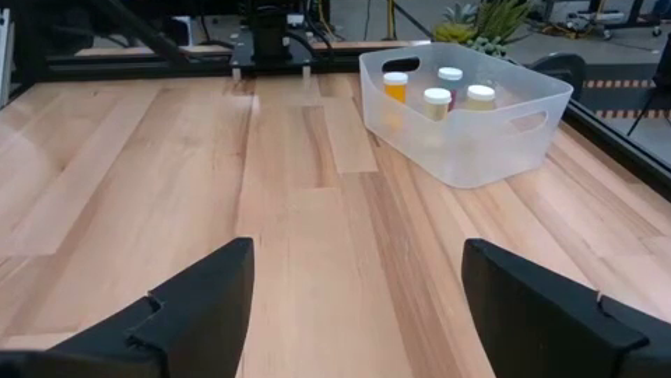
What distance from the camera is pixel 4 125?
0.53 m

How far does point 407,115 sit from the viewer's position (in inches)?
17.85

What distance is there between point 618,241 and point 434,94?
0.21 m

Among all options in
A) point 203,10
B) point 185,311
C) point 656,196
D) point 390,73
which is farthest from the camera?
point 203,10

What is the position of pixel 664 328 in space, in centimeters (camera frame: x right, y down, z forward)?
(4.7, 2.0, 6.6)

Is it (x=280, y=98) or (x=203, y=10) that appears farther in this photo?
(x=203, y=10)

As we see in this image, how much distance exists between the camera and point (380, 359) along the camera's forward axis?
0.27 m

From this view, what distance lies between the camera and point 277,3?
2.149 ft

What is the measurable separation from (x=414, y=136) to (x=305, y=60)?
11.93 inches

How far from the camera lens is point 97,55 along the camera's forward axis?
71.8 centimetres

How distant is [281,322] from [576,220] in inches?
10.49

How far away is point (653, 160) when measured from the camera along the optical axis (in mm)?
447

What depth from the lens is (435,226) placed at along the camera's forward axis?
381mm

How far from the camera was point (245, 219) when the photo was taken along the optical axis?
1.269 feet

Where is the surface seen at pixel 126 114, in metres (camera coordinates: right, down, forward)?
(-0.268, -0.096, 0.568)

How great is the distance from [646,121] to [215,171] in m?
2.61

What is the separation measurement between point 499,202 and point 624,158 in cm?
16.7

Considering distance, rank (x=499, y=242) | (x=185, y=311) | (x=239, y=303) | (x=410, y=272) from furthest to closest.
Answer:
(x=499, y=242), (x=410, y=272), (x=239, y=303), (x=185, y=311)

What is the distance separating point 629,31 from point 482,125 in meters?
4.37

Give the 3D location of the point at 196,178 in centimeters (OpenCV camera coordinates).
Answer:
(-13.7, -1.0, 44.0)

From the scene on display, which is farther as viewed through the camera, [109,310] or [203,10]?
[203,10]

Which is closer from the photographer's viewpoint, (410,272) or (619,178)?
(410,272)

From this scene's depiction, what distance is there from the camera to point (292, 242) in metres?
0.36
